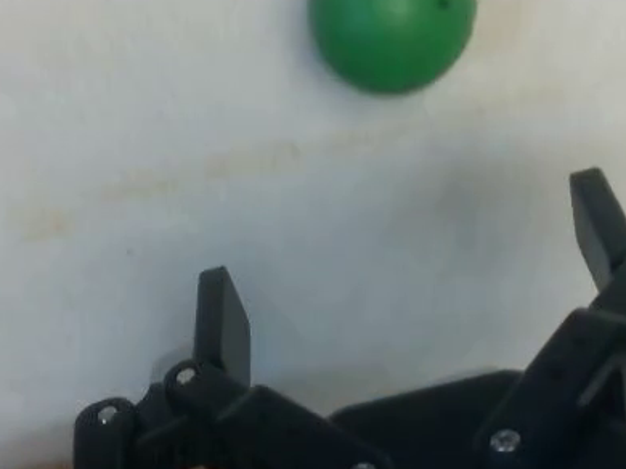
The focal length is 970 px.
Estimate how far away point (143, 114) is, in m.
0.30
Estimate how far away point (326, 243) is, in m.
0.32
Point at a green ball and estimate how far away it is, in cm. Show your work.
Location: (389, 32)
Edge pixels: (313, 34), (469, 34)
Span in the image = 469 - 313 = 156 px
Actual span ≈ 3.9 cm
Distance from the camera = focal length × actual span / span in the image = 970 × 3.9 / 156 = 24.2 cm
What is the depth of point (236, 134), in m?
0.30
